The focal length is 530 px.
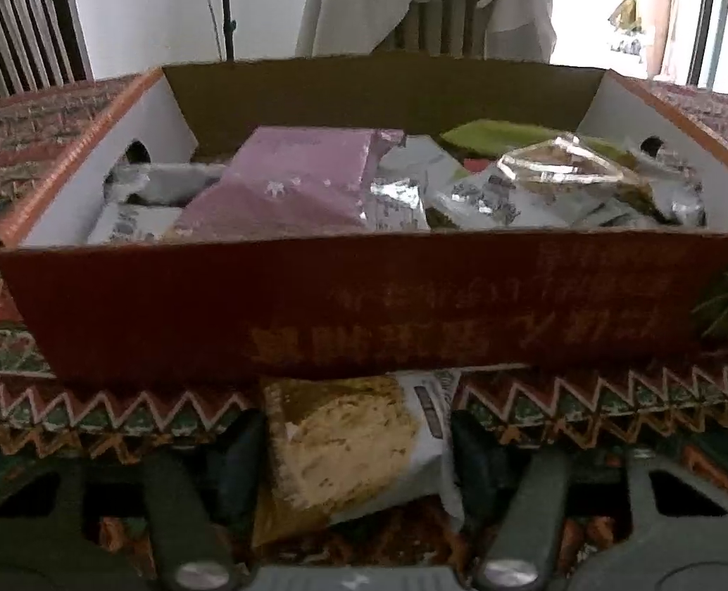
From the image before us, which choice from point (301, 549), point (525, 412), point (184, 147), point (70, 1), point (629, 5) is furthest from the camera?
point (629, 5)

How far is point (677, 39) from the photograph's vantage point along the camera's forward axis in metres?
3.00

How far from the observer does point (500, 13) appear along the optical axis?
0.99 meters

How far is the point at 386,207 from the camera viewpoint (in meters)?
0.21

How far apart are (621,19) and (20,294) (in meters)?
4.11

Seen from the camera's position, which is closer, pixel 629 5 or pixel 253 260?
pixel 253 260

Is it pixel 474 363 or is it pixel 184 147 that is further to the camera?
pixel 184 147

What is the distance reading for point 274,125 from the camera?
1.168ft

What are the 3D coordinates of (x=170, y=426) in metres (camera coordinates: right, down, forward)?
(-0.071, 0.049, 0.181)

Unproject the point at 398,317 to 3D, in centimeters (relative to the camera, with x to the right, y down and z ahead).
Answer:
(1.1, 0.7, 17.3)

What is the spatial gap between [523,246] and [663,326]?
8.4 centimetres

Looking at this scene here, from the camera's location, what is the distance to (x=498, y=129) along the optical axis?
0.32m

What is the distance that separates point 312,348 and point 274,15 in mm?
1780

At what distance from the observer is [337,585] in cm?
5.7

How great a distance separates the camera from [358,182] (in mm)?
203

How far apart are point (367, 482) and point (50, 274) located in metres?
0.12

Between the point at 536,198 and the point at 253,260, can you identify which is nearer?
the point at 253,260

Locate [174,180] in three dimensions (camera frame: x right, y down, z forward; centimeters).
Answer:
(-8.3, -5.0, 21.7)

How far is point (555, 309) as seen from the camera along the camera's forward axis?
0.18 metres

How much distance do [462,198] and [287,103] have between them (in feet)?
0.59

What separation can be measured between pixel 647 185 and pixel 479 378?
0.12 meters

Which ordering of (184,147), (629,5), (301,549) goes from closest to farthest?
(301,549), (184,147), (629,5)

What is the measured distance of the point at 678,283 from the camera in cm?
17.3
